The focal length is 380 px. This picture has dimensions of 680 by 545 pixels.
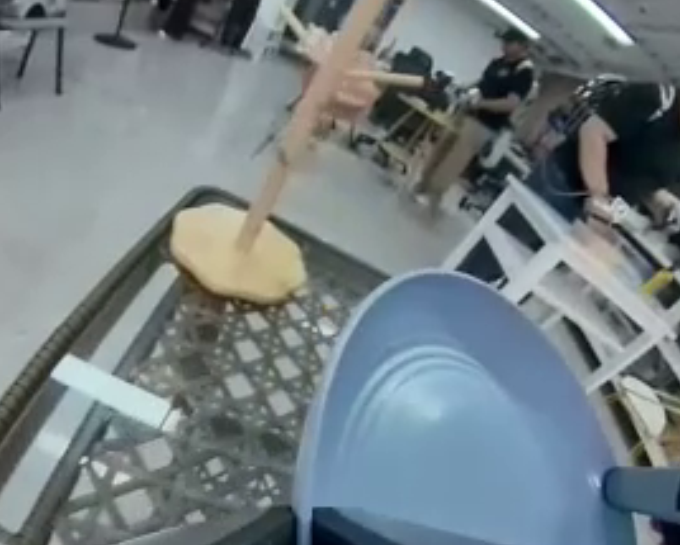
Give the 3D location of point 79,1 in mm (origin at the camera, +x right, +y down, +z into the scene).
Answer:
(-2677, -3051, 3212)

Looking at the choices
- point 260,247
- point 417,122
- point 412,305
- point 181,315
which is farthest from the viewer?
point 417,122

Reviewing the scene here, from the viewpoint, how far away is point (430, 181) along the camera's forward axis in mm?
3524

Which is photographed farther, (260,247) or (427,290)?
(260,247)

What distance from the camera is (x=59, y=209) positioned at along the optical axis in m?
1.193

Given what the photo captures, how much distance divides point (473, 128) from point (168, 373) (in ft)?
10.945

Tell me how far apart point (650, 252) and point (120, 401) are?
12.206ft

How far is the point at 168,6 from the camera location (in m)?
4.203

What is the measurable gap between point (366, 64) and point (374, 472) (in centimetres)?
420.8

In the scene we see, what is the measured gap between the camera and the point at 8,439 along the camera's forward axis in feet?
0.549

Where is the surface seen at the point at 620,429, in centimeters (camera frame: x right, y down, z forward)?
(199.5, 103.4, 227.5)

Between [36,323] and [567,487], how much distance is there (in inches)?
45.20

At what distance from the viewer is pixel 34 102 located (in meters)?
1.648

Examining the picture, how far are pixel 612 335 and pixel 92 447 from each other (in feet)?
6.172

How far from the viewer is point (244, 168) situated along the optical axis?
2197 millimetres

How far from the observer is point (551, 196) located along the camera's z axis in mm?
1684

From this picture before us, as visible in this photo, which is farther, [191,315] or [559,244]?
[559,244]

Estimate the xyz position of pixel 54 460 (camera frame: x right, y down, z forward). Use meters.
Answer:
(-0.173, 0.112, 0.178)

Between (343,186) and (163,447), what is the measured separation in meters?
2.687

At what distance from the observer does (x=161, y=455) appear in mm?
221

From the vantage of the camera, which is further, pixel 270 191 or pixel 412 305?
pixel 270 191

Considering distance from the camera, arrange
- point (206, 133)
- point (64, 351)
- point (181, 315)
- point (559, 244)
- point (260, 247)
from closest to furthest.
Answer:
point (64, 351), point (181, 315), point (260, 247), point (559, 244), point (206, 133)

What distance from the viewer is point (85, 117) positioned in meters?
1.777
